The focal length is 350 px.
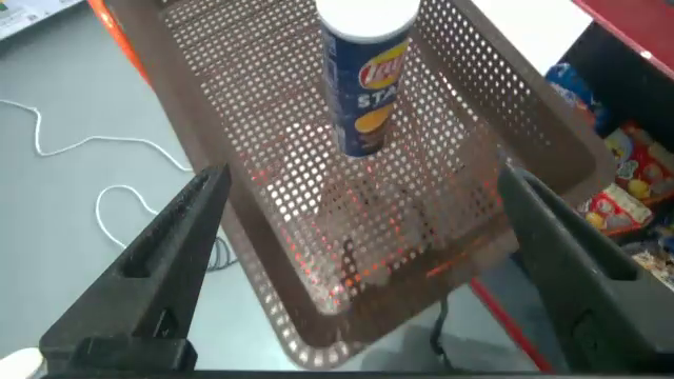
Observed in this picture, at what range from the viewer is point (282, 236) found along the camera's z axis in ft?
1.28

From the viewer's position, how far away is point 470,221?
383mm

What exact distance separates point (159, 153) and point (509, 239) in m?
1.16

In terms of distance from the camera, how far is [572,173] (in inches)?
13.69

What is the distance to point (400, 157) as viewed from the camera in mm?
411

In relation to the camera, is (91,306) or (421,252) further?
(421,252)

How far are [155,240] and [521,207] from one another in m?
0.11

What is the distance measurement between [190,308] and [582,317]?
0.10 metres

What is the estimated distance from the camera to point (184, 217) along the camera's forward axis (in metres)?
0.10

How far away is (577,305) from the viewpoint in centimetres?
8.4

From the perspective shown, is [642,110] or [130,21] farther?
[642,110]

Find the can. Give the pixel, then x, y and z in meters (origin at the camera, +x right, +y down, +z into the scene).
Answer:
(367, 72), at (0.020, -0.090, 0.254)

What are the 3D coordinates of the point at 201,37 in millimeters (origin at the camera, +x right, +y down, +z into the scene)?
(-186, -214, 466)

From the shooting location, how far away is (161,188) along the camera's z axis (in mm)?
1134

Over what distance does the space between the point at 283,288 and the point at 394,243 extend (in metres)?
0.13

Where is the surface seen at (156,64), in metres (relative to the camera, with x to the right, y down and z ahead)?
(-0.199, -0.142, 0.373)

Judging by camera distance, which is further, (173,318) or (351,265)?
(351,265)

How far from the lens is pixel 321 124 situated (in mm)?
425
